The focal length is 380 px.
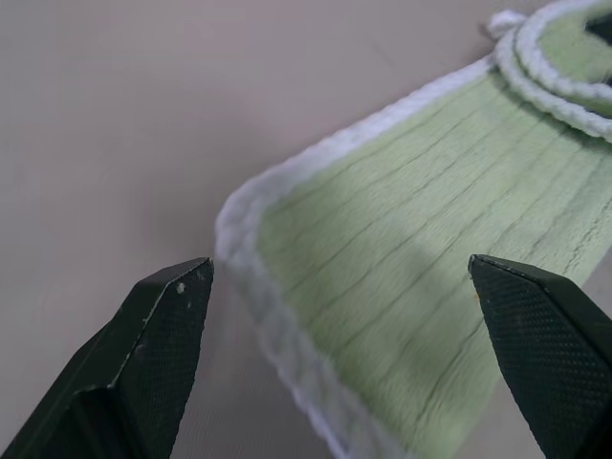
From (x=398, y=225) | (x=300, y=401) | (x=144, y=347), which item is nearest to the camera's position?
(x=144, y=347)

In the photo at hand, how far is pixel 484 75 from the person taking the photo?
0.199 m

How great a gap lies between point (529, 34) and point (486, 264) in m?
0.170

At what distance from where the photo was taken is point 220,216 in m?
0.124

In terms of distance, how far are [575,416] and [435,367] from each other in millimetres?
53

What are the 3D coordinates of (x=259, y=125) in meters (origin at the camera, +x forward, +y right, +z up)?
(0.156, -0.019, 0.044)

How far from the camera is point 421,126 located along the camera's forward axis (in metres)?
0.168

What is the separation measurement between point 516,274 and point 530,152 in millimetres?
121

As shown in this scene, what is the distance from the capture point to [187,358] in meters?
0.081

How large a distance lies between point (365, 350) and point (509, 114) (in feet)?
0.487

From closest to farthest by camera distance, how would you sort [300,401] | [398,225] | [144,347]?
[144,347]
[300,401]
[398,225]

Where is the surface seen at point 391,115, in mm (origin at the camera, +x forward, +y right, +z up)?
(168, 38, 52)

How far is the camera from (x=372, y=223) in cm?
13.6

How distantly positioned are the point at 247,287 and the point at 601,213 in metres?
0.154

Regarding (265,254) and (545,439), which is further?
(265,254)

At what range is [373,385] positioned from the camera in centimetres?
10.7

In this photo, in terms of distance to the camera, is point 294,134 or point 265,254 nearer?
point 265,254

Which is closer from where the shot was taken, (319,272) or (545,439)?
(545,439)

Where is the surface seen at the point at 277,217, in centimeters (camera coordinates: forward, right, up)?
(12.8, -1.0, 0.5)

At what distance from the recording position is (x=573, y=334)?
6.3 cm

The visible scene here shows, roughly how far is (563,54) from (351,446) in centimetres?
22.2

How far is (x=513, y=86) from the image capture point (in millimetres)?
195

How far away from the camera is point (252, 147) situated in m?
0.149
